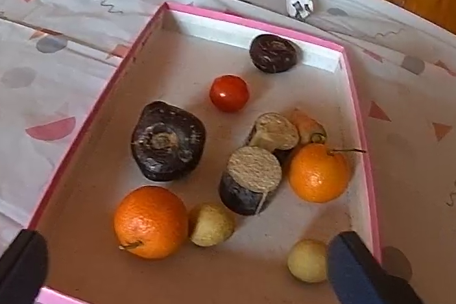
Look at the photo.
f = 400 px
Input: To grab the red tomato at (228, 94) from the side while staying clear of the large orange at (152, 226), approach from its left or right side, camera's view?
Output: right
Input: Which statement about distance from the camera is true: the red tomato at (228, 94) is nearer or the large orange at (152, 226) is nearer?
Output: the large orange is nearer
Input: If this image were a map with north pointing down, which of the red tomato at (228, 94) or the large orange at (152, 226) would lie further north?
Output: the large orange
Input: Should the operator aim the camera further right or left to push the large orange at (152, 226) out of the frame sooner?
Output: right
